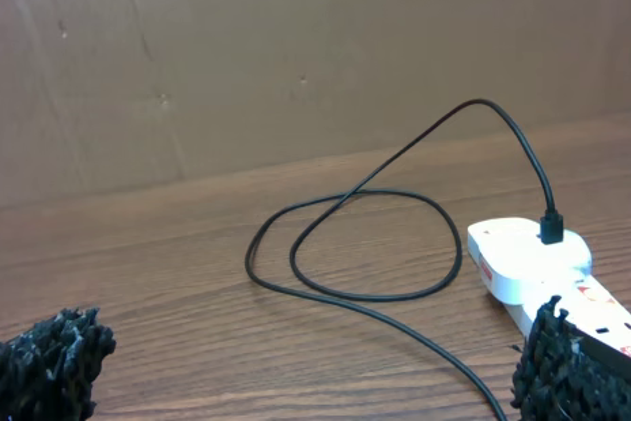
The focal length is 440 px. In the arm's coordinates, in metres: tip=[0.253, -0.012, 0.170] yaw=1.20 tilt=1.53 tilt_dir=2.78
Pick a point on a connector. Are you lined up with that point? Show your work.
Connector: at (552, 221)
Spot straight below the gripper: below the picture
Gap right in the picture ~ 0.144 m
Gap up in the picture ~ 0.182 m
Picture right, in the arm's axes = (cos(yaw), sin(yaw)) = (cos(1.20), sin(1.20)) = (0.362, 0.932)
Picture up, in the arm's axes = (-sin(yaw), cos(yaw)) = (-0.932, 0.362)
Move = gap right * picture right + gap up * picture up = 0.144 * (0.362, 0.932) + 0.182 * (-0.932, 0.362) = (-0.117, 0.200) m
Goal = tip + move = (0.253, -0.012) + (-0.117, 0.200) = (0.136, 0.188) m
Distance to move = sqrt((-0.117)**2 + 0.200**2) = 0.232 m
Lined up (within 0.02 m)? 0.232 >= 0.02, so no
